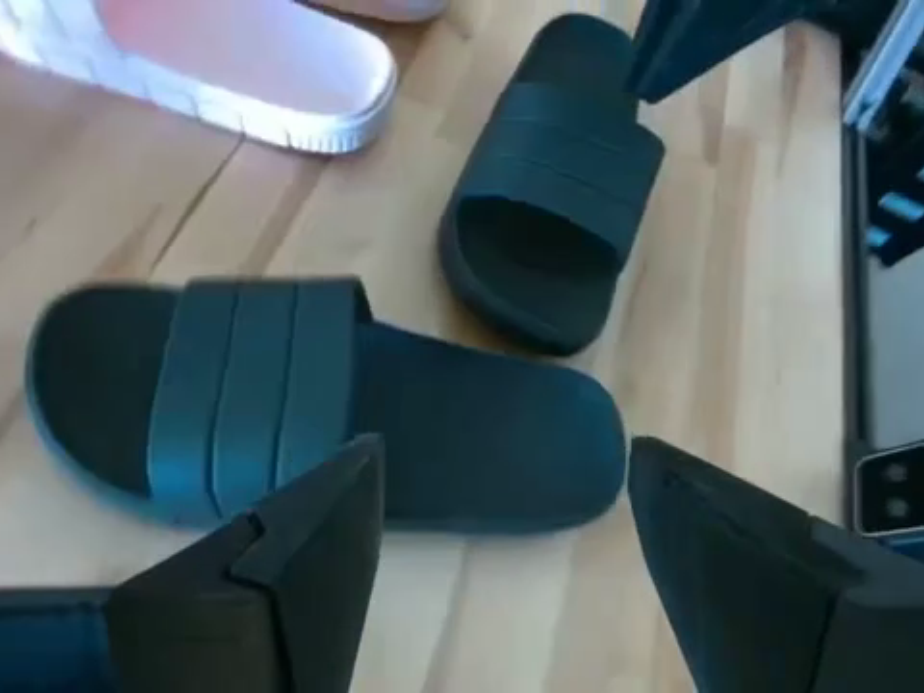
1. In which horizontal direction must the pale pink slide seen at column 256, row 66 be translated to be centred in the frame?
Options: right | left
right
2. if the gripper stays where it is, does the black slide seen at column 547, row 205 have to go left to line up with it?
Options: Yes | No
Yes
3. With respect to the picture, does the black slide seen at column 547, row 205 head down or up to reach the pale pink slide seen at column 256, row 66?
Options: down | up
up
